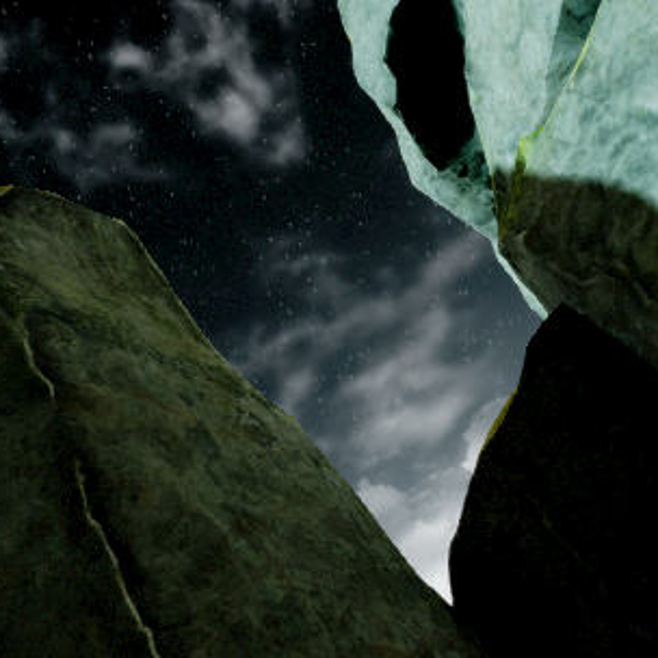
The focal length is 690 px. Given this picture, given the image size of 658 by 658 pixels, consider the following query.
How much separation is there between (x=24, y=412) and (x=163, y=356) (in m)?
0.72

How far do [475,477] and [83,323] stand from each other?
1.49 meters

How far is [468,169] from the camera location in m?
4.30

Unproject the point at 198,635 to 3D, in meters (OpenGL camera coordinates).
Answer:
(-0.31, -0.75, -1.77)

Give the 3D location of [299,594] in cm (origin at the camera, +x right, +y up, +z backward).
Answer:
(-7, -78, -207)

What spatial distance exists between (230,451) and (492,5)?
6.25 feet

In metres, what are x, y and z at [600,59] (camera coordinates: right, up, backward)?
(0.85, 0.84, -2.06)

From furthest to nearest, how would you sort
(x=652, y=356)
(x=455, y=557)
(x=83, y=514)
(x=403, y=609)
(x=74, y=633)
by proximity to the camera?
(x=455, y=557) > (x=403, y=609) > (x=652, y=356) > (x=83, y=514) > (x=74, y=633)

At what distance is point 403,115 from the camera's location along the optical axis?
4264 mm

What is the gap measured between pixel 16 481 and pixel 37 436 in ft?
0.43

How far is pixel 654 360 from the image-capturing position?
2.16 metres

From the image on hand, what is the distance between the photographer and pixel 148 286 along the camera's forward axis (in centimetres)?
344

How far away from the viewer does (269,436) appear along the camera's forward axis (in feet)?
9.01

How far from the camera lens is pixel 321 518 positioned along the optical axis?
2.48 meters

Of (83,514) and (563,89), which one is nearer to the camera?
(83,514)

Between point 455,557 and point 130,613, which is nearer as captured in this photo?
point 130,613

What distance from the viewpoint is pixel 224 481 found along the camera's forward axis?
2.28 m

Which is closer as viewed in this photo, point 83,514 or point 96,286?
point 83,514

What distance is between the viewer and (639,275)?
1995 mm

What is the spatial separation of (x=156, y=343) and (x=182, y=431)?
2.03 feet

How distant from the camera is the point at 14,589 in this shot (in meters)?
1.82

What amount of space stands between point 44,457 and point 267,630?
0.75m

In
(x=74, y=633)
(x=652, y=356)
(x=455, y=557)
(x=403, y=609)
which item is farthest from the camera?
(x=455, y=557)
